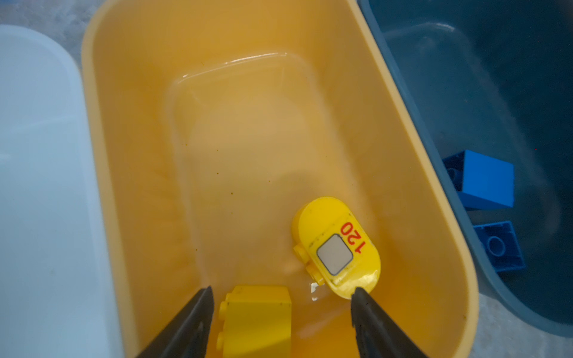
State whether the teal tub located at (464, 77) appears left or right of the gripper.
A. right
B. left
A
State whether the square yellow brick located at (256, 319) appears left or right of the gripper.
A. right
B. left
B
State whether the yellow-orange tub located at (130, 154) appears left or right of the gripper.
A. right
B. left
B
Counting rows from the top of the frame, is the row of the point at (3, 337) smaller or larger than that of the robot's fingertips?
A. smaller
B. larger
B
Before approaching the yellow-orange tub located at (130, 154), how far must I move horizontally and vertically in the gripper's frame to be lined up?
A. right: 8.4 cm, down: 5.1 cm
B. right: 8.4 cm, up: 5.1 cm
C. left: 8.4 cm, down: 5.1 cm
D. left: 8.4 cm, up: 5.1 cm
D
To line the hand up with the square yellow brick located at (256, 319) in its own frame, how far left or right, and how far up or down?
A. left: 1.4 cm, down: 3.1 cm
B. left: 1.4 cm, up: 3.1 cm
A
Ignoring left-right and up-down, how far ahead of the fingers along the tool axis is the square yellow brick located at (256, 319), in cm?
1.0 cm
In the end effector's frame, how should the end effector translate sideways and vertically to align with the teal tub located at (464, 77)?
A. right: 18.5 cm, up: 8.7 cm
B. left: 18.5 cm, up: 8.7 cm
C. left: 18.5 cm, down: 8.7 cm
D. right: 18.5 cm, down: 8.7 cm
A
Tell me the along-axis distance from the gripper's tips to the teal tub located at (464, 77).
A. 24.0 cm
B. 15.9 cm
B
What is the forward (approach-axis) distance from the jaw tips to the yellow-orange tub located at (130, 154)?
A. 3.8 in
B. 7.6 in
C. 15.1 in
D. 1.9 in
D
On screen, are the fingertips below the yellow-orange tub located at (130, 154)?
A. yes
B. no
A
